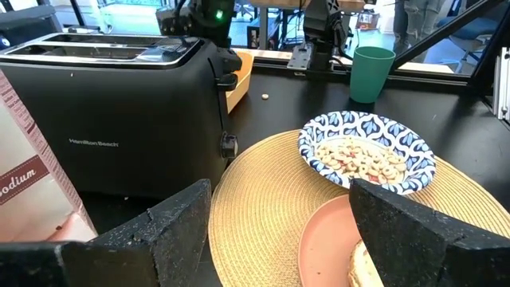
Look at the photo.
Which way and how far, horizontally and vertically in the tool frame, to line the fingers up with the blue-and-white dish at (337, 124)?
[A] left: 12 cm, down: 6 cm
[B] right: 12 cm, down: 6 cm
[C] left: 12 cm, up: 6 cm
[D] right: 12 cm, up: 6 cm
[B]
